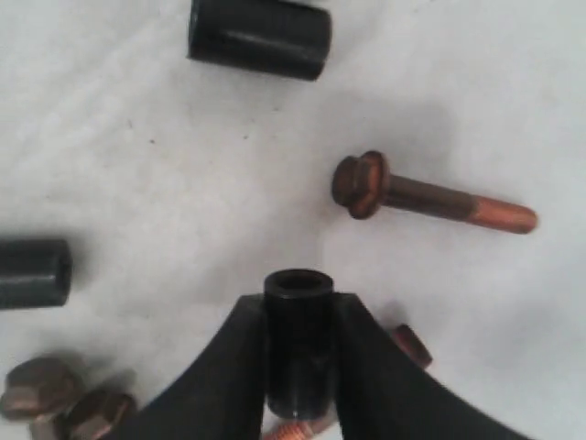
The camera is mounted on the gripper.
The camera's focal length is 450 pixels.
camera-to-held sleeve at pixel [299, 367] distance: 10.2 centimeters
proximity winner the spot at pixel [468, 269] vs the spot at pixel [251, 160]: the spot at pixel [251, 160]
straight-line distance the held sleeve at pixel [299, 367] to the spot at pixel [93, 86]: 7.9 centimeters
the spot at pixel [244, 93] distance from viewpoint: 11.2 centimeters
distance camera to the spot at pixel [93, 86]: 10.3 centimeters
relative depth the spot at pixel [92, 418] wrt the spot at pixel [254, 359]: 2.7 centimeters
